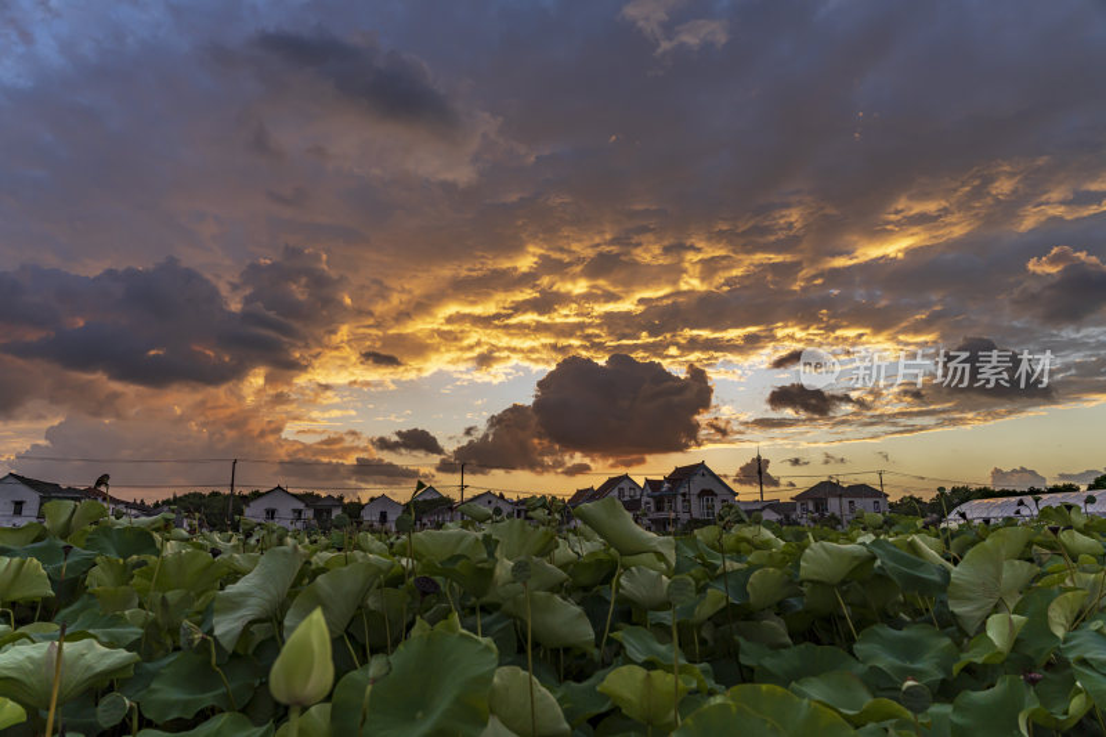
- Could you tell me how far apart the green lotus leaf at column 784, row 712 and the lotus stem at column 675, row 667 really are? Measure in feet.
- approximately 1.0 ft
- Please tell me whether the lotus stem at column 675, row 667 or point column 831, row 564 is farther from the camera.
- point column 831, row 564
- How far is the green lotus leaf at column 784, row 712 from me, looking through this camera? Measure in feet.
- approximately 7.0 ft
